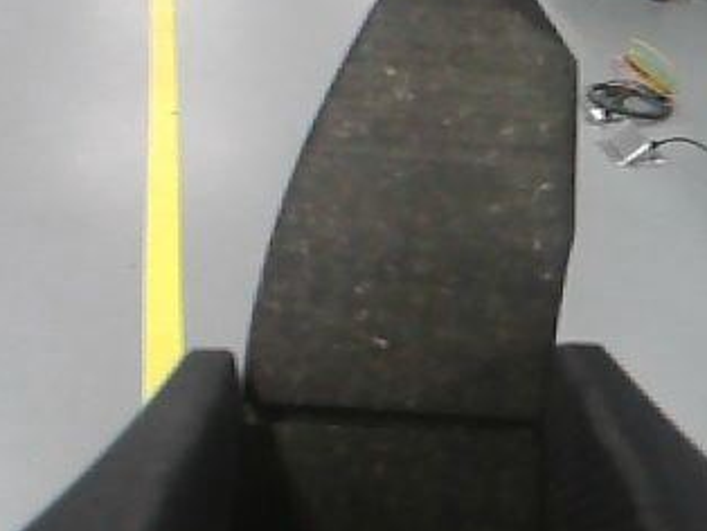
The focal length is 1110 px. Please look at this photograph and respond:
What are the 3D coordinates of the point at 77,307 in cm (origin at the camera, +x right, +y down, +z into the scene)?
(-41.8, 6.1, 172.3)

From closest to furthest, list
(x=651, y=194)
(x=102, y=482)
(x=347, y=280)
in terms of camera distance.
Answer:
(x=102, y=482), (x=347, y=280), (x=651, y=194)

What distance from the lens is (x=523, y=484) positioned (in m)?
0.11

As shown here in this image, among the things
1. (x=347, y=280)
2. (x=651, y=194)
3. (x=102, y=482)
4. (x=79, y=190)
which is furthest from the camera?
(x=651, y=194)

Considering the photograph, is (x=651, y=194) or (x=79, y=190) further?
(x=651, y=194)

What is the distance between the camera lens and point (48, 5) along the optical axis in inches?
103.24

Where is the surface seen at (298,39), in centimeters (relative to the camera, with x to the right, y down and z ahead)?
(-13.2, -53.6, 259.7)

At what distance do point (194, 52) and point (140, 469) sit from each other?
8.098ft

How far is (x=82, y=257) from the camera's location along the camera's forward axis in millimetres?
1826

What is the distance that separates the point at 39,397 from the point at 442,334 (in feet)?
4.98

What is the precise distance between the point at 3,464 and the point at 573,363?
1.45 metres

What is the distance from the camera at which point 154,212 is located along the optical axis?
1947 millimetres

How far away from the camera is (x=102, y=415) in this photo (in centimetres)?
154.6

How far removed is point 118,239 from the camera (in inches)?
73.85

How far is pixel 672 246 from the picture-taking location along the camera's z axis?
2.02 metres

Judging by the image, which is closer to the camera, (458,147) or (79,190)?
(458,147)

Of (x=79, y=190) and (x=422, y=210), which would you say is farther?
(x=79, y=190)

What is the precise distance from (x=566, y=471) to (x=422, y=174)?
37 mm

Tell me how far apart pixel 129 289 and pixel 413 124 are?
66.14 inches

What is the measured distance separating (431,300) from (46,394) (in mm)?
1520

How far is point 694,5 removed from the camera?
303.0cm

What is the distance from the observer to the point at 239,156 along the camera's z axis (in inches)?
83.59

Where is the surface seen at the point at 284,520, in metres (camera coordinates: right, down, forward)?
(-0.007, 0.025, 0.113)
